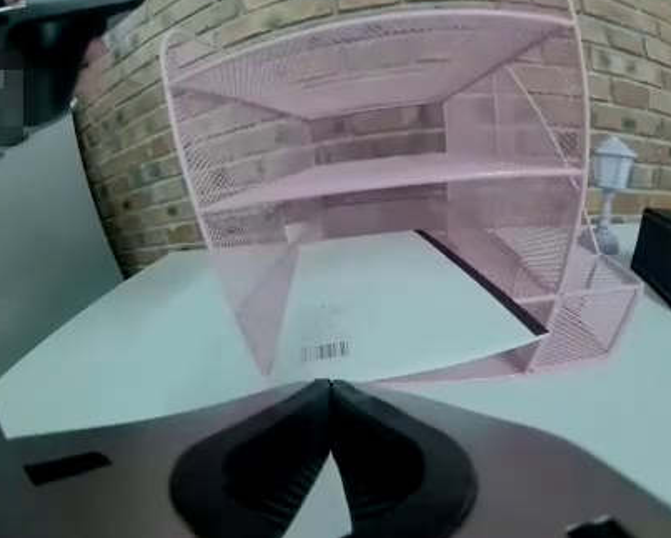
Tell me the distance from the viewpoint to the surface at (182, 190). 0.541 m
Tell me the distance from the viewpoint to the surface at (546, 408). 0.144 m
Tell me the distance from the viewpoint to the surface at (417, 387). 0.193 m
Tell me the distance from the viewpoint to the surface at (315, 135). 0.430 m
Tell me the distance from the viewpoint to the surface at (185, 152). 0.135 m
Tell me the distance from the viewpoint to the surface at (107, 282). 0.587 m
